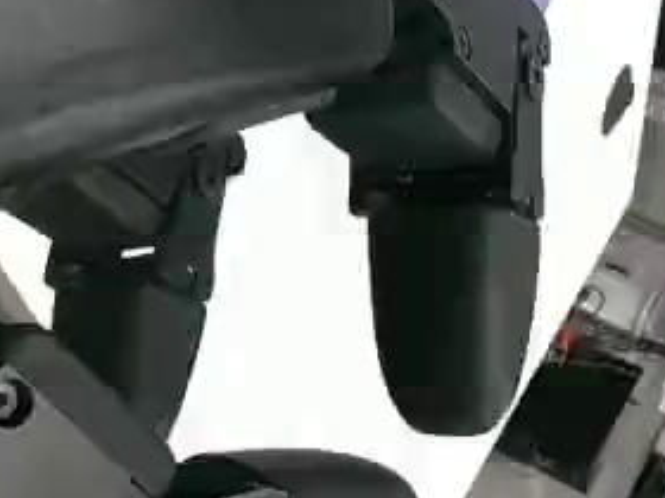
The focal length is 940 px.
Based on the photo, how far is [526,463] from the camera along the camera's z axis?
2674 mm

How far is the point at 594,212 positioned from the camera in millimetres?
787

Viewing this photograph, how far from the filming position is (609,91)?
2.273 feet

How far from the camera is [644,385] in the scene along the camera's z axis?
2.657 m

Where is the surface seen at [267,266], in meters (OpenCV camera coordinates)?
(-0.024, 0.007, 0.362)

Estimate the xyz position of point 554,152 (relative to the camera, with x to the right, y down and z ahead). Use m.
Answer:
(0.149, -0.064, 0.624)

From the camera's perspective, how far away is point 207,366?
34.8 cm

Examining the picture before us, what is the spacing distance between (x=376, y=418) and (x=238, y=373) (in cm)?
16.4

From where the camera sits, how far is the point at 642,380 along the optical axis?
2.607 metres

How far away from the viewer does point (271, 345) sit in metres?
0.386

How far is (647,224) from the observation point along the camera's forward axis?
1.397m

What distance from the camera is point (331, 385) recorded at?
449 mm

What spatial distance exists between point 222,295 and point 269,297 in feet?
0.111

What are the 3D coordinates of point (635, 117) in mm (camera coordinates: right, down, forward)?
(257, -112, 787)
